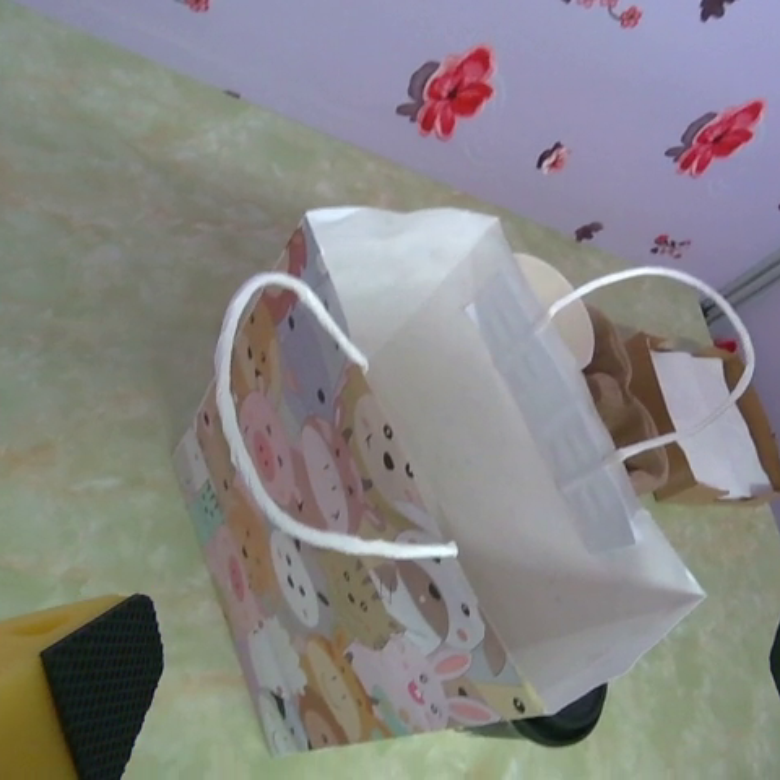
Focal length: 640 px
how far ahead of the gripper tips is the bag seen at (426, 489) along its axis
Tell me briefly. Close to 11.4 cm.
Can you confirm the jaws are lined up with the bag seen at (426, 489) to within 3 cm? no
